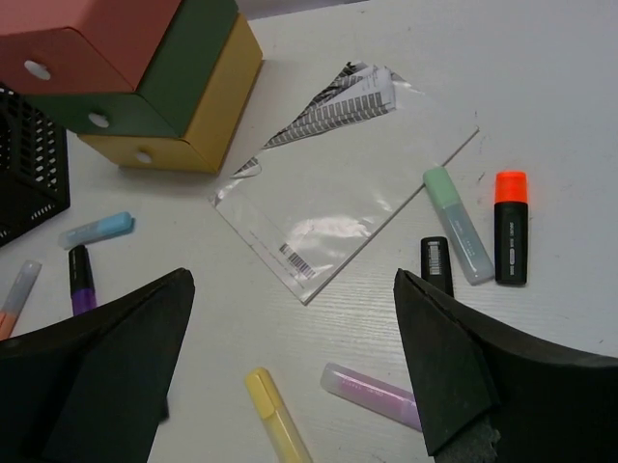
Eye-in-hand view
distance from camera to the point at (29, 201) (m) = 0.520
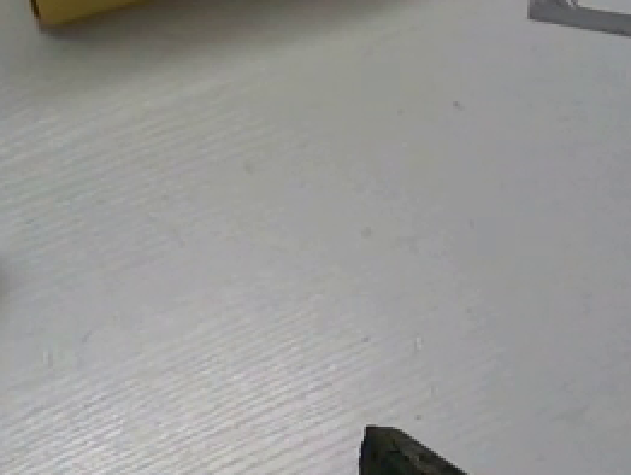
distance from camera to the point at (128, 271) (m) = 0.365
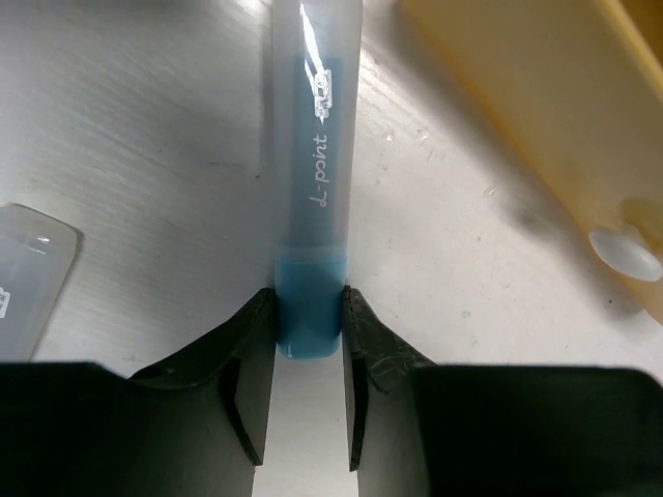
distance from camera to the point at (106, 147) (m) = 0.120
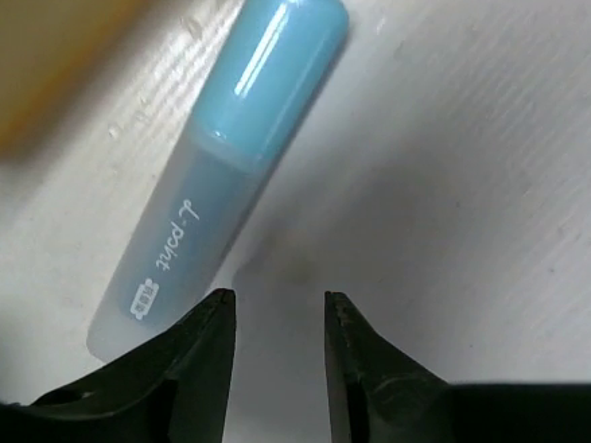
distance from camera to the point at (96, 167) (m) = 0.152
